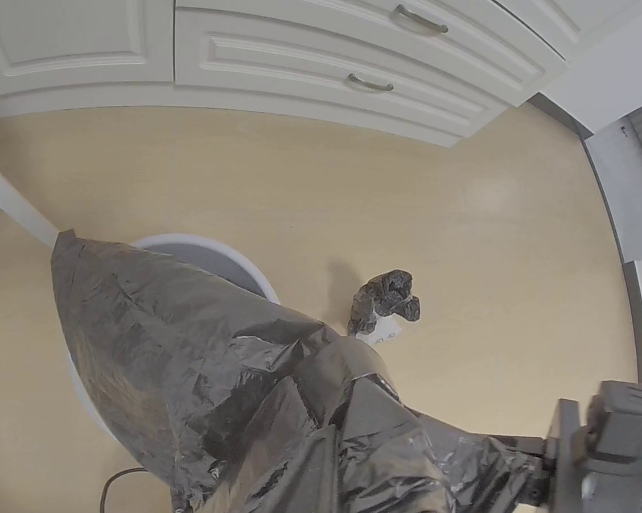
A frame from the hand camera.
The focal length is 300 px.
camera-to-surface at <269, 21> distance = 43.0 cm
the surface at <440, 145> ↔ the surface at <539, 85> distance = 35.0 cm
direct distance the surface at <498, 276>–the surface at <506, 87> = 53.9 cm
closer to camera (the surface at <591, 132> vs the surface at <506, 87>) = The surface at <506, 87>
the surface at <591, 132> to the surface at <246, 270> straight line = 256.0 cm
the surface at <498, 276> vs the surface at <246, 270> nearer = The surface at <246, 270>
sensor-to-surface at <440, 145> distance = 86.6 cm
